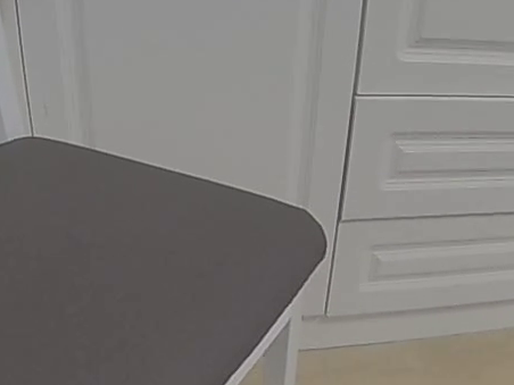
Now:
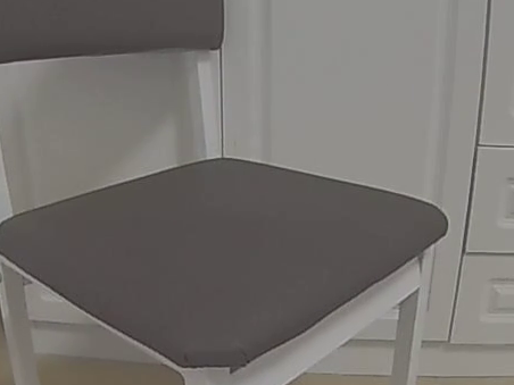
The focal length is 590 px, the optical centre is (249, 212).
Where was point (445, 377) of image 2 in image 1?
[322, 349]
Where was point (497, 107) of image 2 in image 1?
[380, 48]
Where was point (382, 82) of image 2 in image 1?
[233, 20]
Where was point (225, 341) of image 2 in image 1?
out of view
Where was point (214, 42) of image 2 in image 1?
out of view
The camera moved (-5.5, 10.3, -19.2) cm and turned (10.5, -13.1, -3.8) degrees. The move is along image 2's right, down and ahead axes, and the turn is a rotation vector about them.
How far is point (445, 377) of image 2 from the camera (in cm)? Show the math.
Match in image 1: (322, 349)
Lens distortion: too large to triangulate
Depth ≈ 105.1 cm
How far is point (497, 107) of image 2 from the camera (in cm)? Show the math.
Match in image 1: (380, 48)
Lens distortion: too large to triangulate
Depth ≈ 86.2 cm
